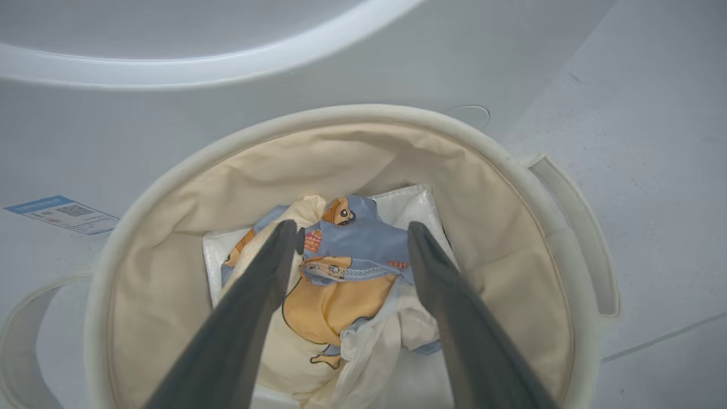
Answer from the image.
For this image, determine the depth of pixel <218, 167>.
The camera is separated from pixel <218, 167> by 0.224 m.
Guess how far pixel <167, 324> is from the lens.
The camera sees pixel <167, 324> at a depth of 0.220 m.
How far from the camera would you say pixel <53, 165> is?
Pixel <53, 165> is at a depth of 0.226 m.
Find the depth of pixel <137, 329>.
In this image, the depth of pixel <137, 329> is roughly 0.194 m.
